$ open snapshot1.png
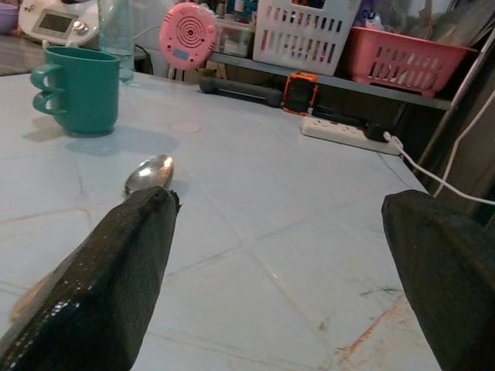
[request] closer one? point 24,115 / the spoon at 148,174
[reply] spoon at 148,174
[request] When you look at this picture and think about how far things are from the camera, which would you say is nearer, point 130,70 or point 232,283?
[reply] point 232,283
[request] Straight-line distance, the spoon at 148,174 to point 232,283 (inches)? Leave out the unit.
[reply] 5.4
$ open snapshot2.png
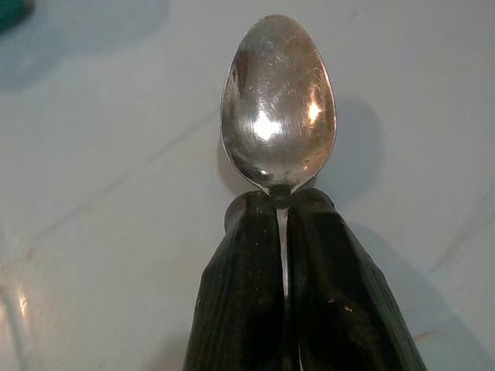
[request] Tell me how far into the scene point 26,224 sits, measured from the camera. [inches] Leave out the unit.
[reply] 4.9
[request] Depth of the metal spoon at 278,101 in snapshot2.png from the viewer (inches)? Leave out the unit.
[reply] 4.2
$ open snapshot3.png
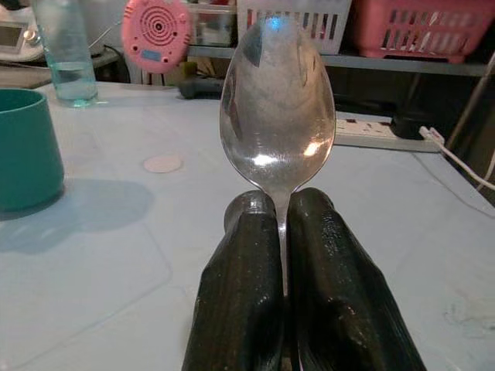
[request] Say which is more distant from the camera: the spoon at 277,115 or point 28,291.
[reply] point 28,291
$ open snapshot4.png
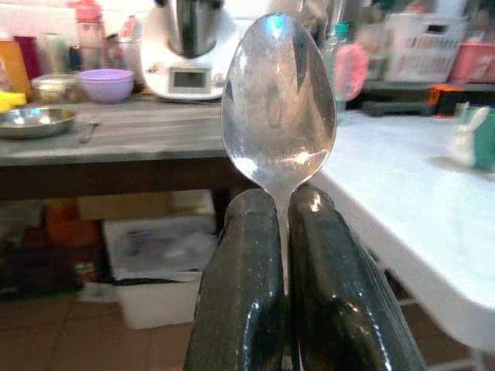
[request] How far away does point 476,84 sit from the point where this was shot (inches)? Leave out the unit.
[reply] 40.2
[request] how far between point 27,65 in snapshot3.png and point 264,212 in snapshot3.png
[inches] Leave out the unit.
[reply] 37.2
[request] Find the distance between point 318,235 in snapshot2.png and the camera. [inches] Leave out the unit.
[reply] 2.9
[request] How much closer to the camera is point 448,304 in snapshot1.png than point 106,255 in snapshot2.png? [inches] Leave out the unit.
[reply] 1.8
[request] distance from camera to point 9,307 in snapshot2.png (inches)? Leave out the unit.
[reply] 4.2
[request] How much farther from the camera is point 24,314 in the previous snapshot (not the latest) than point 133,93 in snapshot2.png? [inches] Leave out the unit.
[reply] 1.3
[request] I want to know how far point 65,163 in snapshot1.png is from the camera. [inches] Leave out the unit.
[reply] 12.8
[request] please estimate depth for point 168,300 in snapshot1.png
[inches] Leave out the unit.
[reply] 7.7
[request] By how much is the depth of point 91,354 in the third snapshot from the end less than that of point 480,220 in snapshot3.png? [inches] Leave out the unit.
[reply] 8.6
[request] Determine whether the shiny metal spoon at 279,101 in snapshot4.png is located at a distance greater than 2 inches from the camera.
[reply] Yes.
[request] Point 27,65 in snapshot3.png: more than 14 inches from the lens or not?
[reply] Yes.
